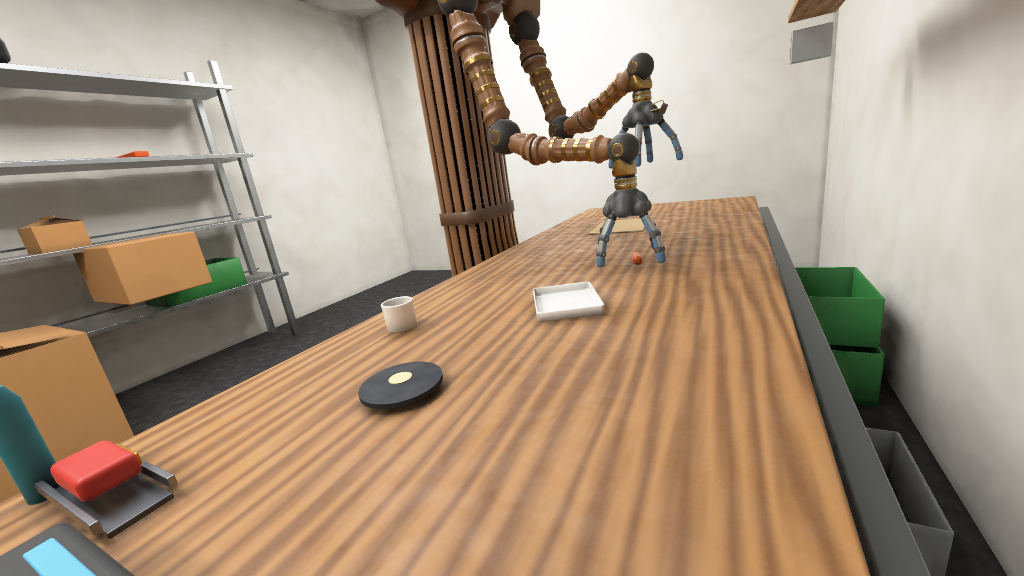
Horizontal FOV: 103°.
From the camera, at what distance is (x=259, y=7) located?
3.84 metres

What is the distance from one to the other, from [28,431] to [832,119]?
167.93 inches

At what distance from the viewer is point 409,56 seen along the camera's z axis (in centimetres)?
470.7

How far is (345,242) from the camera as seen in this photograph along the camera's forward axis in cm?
473.3

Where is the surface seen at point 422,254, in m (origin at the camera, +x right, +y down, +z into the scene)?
(-1.216, -0.455, 5.554)

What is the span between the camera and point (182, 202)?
3.33m

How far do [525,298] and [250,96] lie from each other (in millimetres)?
4114

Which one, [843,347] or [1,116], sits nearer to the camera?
[843,347]

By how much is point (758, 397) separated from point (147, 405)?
359.6 centimetres

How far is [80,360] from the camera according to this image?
2.11m

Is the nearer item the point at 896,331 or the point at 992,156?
the point at 992,156

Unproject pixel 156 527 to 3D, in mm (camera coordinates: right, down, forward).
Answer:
(-379, 255, 436)

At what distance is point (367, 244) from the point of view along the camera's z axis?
5017mm

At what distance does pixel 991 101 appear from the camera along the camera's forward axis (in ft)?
3.85

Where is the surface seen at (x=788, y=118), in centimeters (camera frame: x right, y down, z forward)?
(224.0, -137.3, 331.2)

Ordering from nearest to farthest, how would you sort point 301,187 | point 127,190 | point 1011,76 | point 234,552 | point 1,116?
point 234,552 < point 1011,76 < point 1,116 < point 127,190 < point 301,187

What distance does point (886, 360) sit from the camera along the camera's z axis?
1.94m

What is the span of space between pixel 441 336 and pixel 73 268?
345.1cm

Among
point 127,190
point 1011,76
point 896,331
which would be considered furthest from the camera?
point 127,190

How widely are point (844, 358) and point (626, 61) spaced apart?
3096 mm

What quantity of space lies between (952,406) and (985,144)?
2.717 ft

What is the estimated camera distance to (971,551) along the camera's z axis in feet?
3.73

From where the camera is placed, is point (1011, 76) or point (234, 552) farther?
point (1011, 76)
